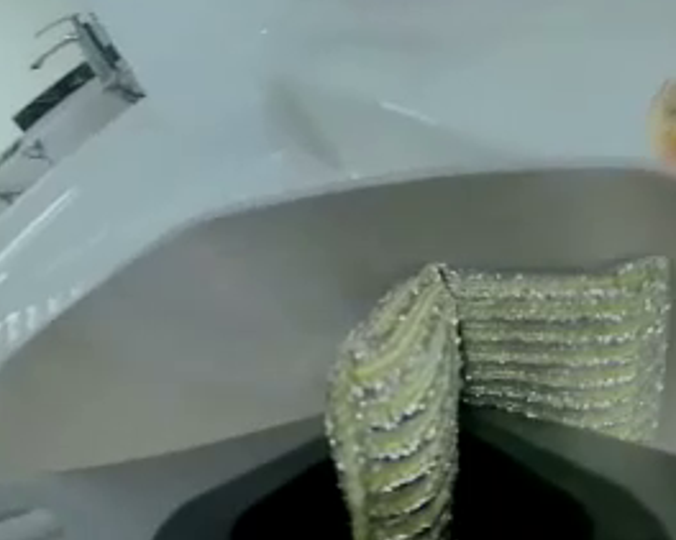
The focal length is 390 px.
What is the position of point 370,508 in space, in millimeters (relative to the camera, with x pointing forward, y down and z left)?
(78, 51, -5)

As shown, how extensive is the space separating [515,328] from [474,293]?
0.014 meters

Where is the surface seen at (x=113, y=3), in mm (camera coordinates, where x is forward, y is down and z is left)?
(252, -200, 188)

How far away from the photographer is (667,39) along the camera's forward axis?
0.256 ft

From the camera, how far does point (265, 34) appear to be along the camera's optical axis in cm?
27.6

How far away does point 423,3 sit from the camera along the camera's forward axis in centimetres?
17.0

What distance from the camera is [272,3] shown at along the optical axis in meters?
0.295

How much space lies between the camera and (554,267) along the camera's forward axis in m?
0.084

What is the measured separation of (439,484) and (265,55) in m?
0.274

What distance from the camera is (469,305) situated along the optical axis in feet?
0.311

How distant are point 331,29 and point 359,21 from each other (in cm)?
2.5

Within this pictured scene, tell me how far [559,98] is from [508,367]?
3.21 inches

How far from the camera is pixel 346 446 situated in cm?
7.9

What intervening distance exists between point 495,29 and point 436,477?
15.7 cm

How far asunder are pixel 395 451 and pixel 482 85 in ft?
0.384

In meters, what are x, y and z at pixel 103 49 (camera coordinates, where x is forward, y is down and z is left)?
(0.270, -0.169, 0.199)

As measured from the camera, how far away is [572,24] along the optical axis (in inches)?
4.11

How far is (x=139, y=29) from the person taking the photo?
270mm
